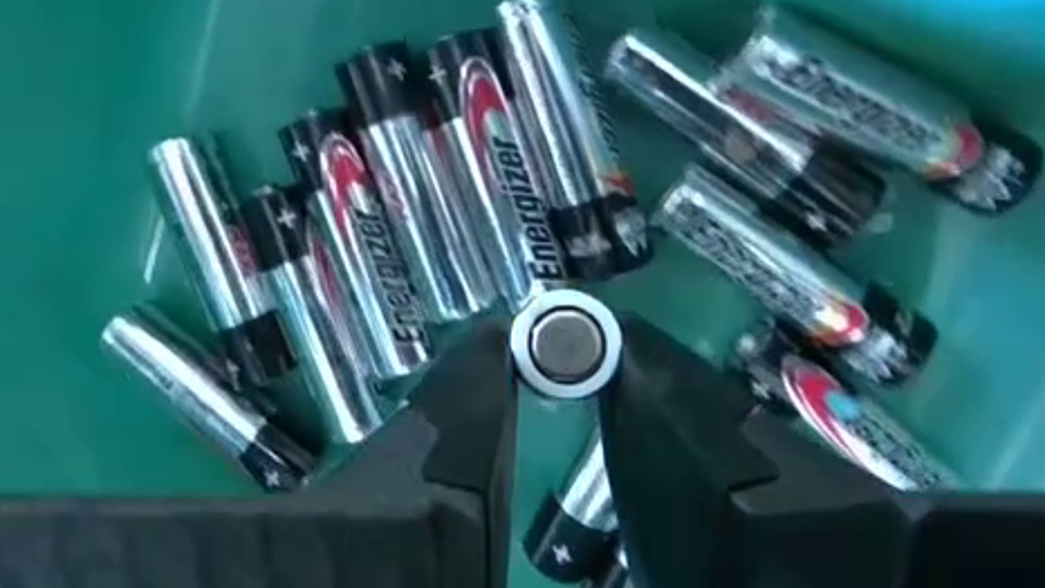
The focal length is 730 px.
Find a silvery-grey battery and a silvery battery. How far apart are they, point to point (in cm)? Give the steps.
Silvery-grey battery: pixel (839, 308), depth: about 11.3 cm
Silvery battery: pixel (420, 203), depth: about 12.4 cm
Offset across the image: about 6.9 cm
Depth offset = 12.4 - 11.3 = 1.1 cm
Distance = sqrt(offset across the image^2 + depth offset^2) = sqrt(6.9^2 + 1.1^2) = 7.0 cm
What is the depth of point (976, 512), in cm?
3.5
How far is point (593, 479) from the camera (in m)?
0.131
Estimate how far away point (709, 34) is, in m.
0.122
